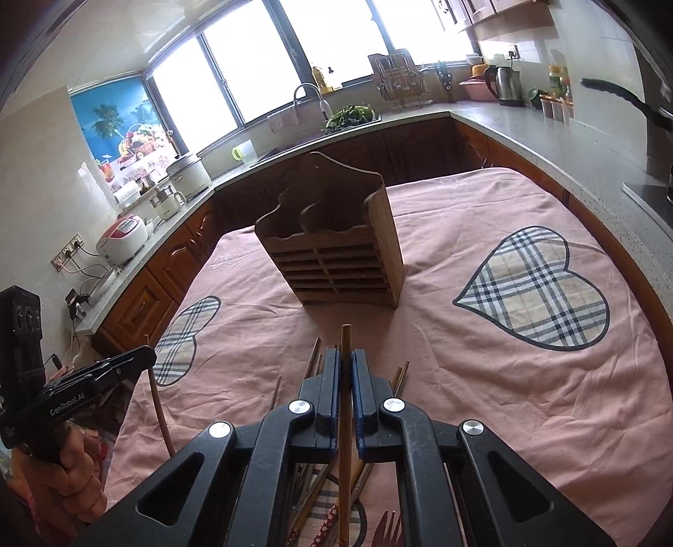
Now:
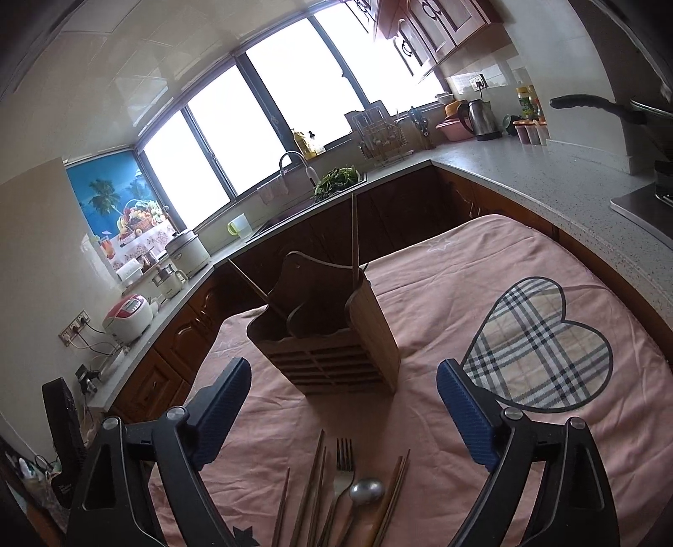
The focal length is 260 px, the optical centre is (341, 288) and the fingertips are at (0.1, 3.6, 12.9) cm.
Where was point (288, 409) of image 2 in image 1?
[283, 317]
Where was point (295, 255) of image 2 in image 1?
[316, 155]
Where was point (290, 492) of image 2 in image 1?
[279, 403]
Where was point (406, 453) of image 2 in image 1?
[405, 365]
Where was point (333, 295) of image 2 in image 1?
[349, 197]
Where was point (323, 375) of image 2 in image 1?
[327, 279]
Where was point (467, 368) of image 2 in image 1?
[470, 293]
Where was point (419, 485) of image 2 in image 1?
[418, 401]
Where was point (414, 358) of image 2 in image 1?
[418, 277]
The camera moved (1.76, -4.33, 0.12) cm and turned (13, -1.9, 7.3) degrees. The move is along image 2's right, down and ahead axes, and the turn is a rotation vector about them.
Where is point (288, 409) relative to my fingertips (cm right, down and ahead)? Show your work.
Match in image 1: (283, 317)
Lens distortion: too large to triangulate
Estimated depth ≈ 32.5 cm
Right of the camera ≈ -7.3 cm
Down from the camera ≈ 16.8 cm
Offset = (right, down, depth) - fingertips = (-7.3, 16.8, 32.5) - (0.1, 3.6, 12.9) = (-7.4, 13.2, 19.6) cm
Between the fingers? no
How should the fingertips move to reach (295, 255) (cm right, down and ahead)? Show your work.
Match in image 1: (316, 155)
Lens distortion: too large to triangulate
Estimated depth ≈ 27.7 cm
Right of the camera = (x - centre x) × depth / focal length = (295 - 341) × 27.7 / 260 = -4.9 cm
Down from the camera = (y - centre y) × depth / focal length = (255 - 288) × 27.7 / 260 = -3.5 cm
Offset = (right, down, depth) - fingertips = (-4.9, -3.5, 27.7) - (0.1, 3.6, 12.9) = (-5.0, -7.1, 14.8) cm
Between the fingers? no
